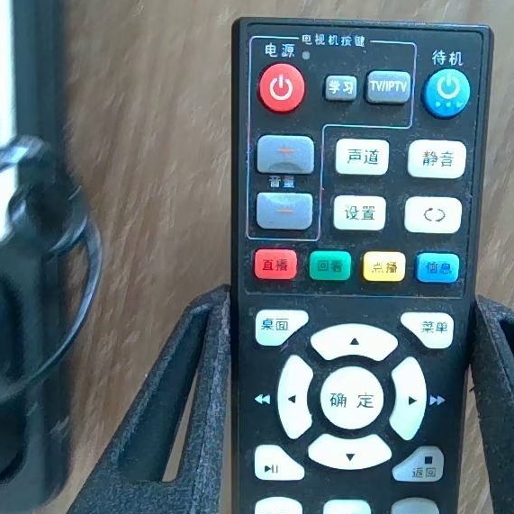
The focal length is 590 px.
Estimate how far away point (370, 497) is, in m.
0.120
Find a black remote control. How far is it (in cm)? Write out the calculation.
Position in the image: (361, 93)
Opposite edges: (233, 326), (469, 334)
Size in the image = √((469 - 233)² + (334 - 326)²) = 236 px
True size ≈ 4.7 cm
Distance = focal length × true size / size in the image = 590 × 4.7 / 236 = 11.8 cm
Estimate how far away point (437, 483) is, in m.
0.120
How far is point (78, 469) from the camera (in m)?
0.185
